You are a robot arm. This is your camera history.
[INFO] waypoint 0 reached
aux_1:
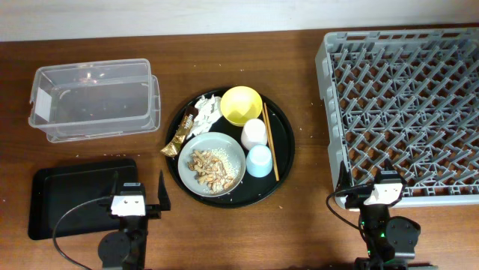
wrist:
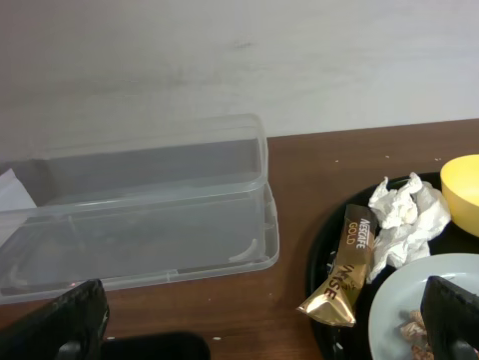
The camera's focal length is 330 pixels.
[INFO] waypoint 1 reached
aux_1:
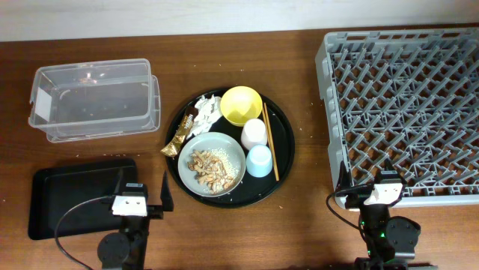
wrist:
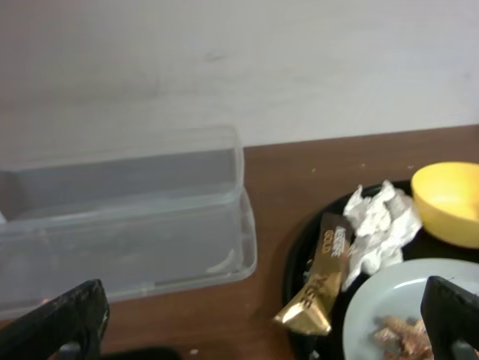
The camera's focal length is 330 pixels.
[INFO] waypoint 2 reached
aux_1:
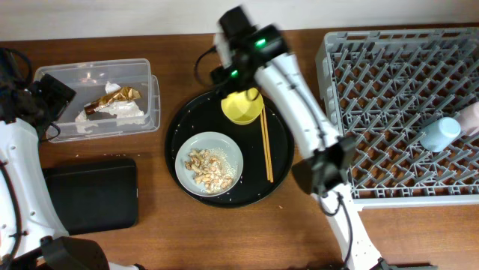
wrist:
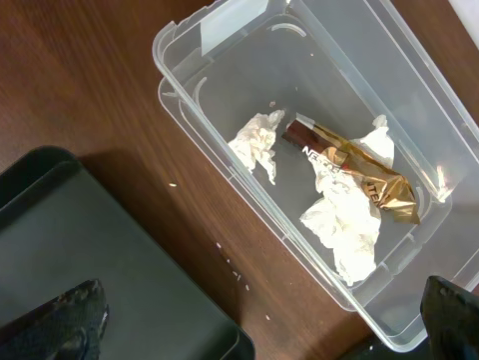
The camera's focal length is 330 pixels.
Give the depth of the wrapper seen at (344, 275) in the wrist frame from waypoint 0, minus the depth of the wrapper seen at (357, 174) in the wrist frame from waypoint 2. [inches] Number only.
-2.1
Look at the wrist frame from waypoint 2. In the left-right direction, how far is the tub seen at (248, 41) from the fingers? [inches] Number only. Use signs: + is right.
-0.8
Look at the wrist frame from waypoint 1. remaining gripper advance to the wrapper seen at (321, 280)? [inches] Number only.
5.8
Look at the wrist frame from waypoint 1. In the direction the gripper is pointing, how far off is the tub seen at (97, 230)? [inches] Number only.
6.3
